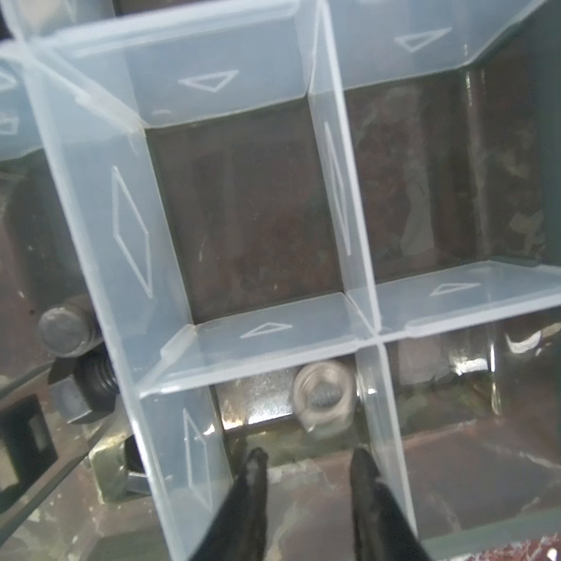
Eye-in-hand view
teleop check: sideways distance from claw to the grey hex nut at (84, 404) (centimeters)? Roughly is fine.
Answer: left by 8
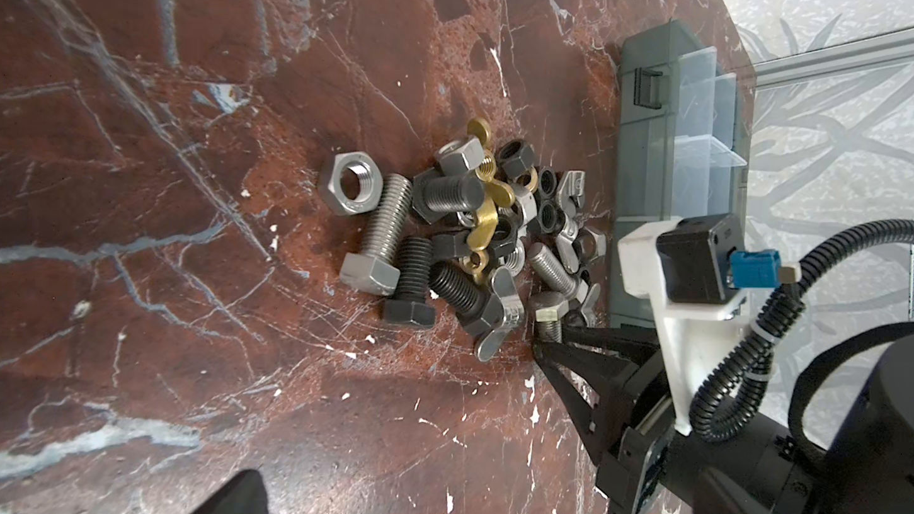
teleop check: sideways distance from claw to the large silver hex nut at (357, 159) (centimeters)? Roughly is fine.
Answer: left by 5
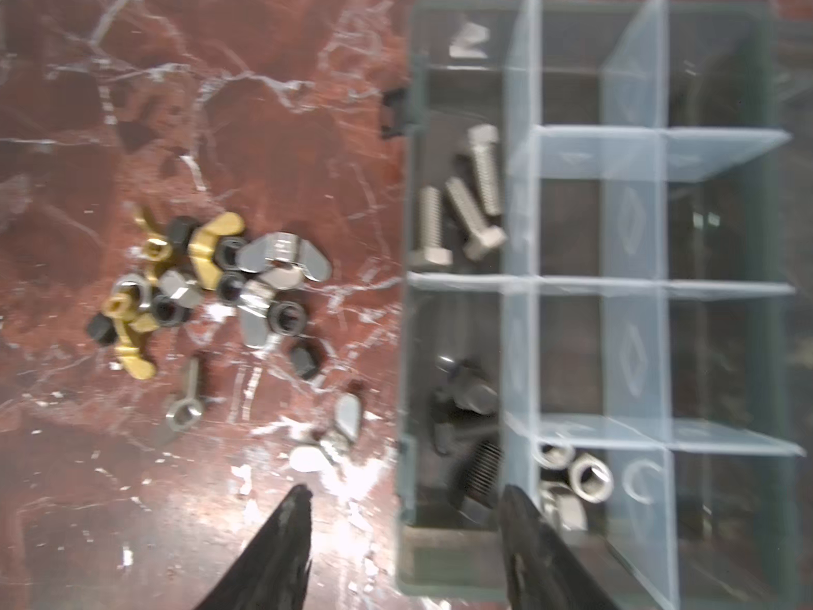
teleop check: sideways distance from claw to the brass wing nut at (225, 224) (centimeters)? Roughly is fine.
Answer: left by 12
